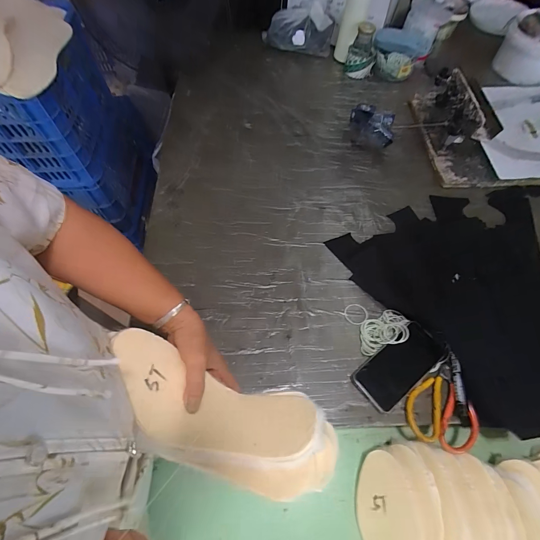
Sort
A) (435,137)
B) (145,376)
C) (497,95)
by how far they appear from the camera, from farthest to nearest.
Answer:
(497,95)
(435,137)
(145,376)

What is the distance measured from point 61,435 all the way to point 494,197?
2.934 ft

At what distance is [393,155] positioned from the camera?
767mm

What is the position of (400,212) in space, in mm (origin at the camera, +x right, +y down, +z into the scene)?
(293, -130, 687)

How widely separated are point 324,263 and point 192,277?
0.862 feet

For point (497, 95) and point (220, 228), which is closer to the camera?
point (220, 228)

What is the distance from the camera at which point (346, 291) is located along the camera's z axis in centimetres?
59.1

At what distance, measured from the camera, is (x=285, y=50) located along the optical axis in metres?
0.964

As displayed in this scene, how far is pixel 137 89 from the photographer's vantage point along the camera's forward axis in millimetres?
1214

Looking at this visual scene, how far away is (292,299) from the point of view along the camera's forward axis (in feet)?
1.899

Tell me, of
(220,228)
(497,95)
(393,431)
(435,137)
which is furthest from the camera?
(497,95)

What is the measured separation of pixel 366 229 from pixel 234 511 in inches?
22.11

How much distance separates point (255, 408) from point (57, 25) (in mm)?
1042

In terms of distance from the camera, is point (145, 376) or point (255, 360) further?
point (255, 360)

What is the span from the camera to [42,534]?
174 millimetres

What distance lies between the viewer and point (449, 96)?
2.331 feet

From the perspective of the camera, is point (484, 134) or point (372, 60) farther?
point (372, 60)

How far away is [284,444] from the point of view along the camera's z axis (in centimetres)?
29.0

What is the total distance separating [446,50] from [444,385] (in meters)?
1.015

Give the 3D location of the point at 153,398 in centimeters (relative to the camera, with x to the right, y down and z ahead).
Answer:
(-12.6, 13.9, 33.1)

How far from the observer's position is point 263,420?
1.055 feet

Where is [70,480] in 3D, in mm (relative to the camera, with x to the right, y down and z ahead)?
(-129, 136, 197)

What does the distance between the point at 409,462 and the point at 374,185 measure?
55.2 centimetres
